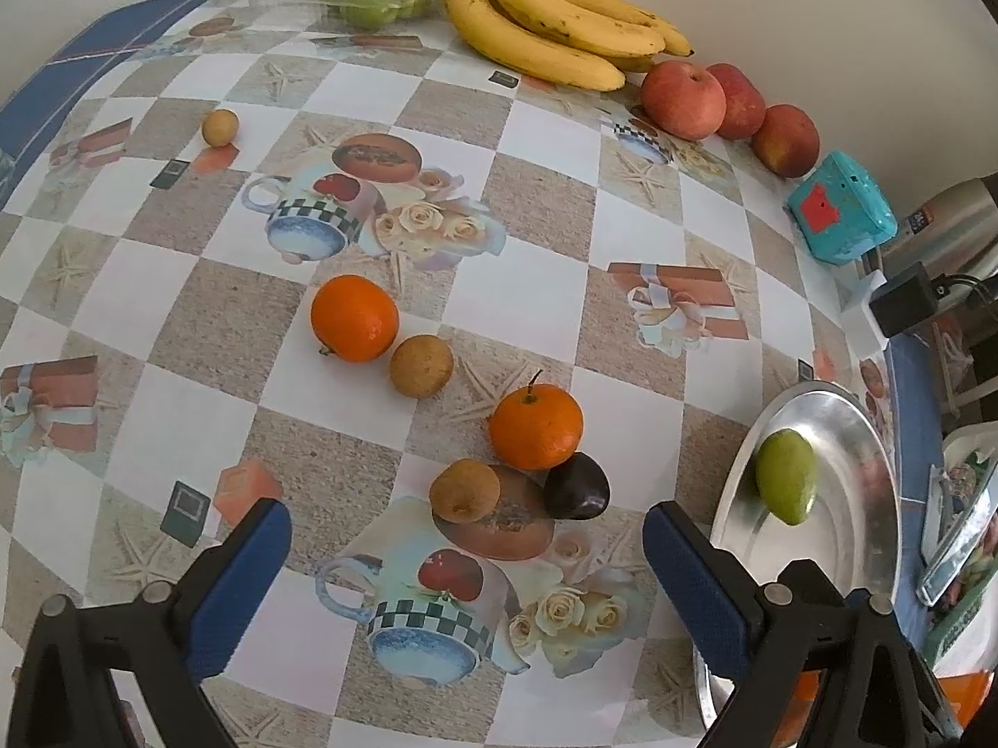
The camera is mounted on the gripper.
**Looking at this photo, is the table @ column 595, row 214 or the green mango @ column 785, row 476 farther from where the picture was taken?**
the table

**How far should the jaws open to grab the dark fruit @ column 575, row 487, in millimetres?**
28 millimetres

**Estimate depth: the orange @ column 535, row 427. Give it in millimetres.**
153 millimetres

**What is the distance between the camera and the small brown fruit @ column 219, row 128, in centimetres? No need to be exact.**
19 centimetres

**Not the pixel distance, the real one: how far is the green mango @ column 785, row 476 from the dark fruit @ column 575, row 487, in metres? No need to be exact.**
0.12 metres

